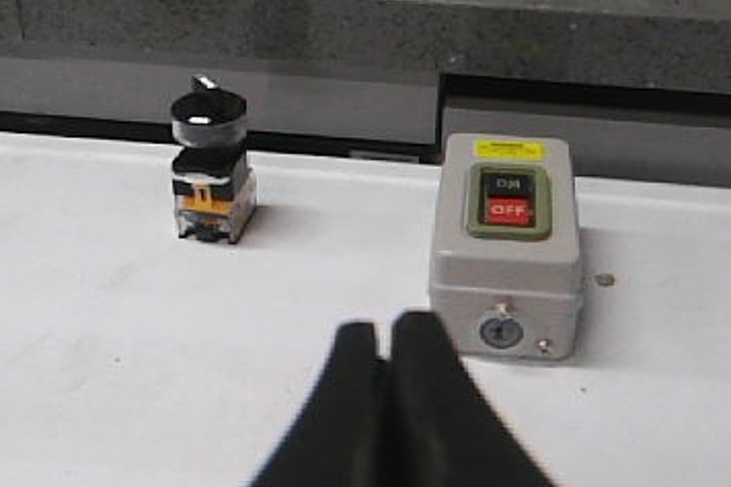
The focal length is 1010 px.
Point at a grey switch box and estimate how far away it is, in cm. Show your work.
Position in the image: (506, 249)
Edge pixels: (434, 242), (579, 250)
Size in pixels = √((579 - 434)² + (250 - 242)²) = 145 px
Actual size ≈ 5.5 cm
Distance = focal length · actual size / size in pixels = 1010 · 5.5 / 145 = 38.3 cm
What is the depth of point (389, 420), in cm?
8.9
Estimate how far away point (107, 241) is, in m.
0.473
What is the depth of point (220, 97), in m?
0.457
